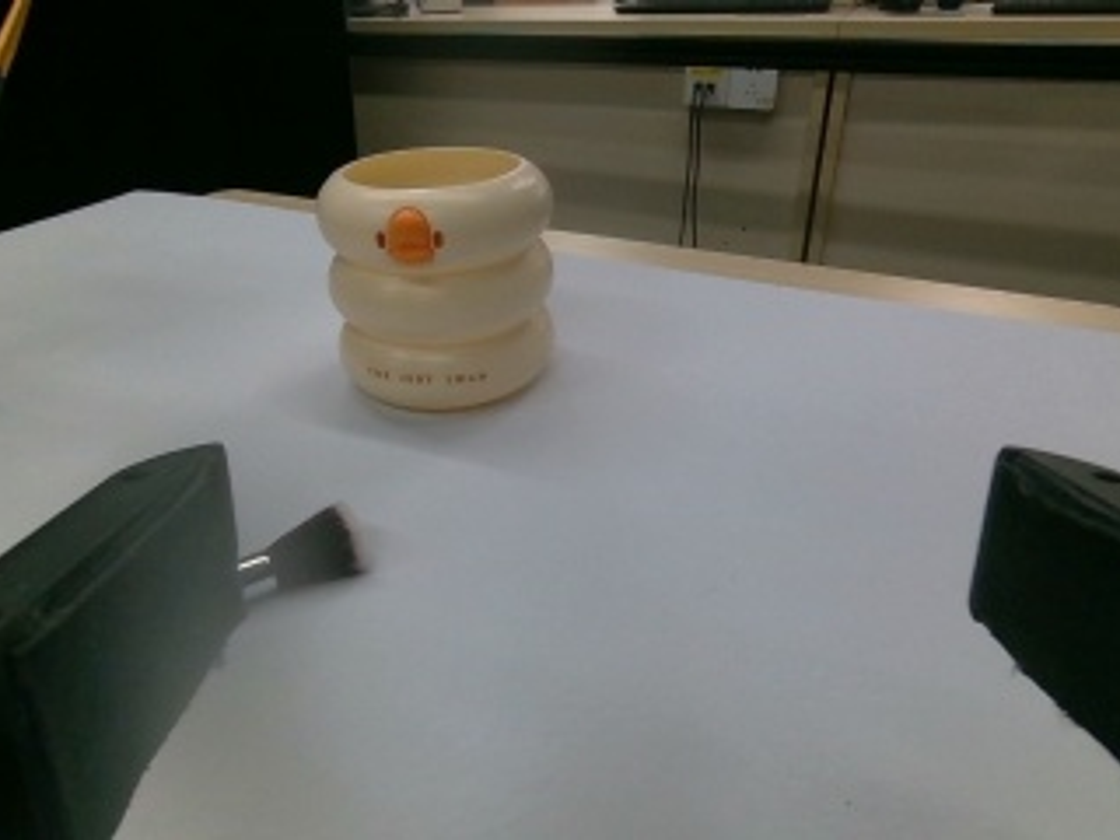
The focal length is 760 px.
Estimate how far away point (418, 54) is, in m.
1.307
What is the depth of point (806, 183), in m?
1.499
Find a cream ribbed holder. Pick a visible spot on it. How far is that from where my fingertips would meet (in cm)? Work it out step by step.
Where the fingertips would meet: at (594, 462), depth ≈ 11.2 cm
Cream ribbed holder: at (435, 215), depth ≈ 29.5 cm
Ahead = object depth - fingertip depth = 29.5 - 11.2 = 18.3 cm
Right of the fingertips ≈ -4.7 cm
Down from the fingertips ≈ -8.5 cm
Straight-line distance = sqrt(ahead^2 + right^2 + down^2) = sqrt(18.3^2 + (-4.7)^2 + (-8.5)^2) = 20.7 cm
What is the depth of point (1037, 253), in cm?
139.3
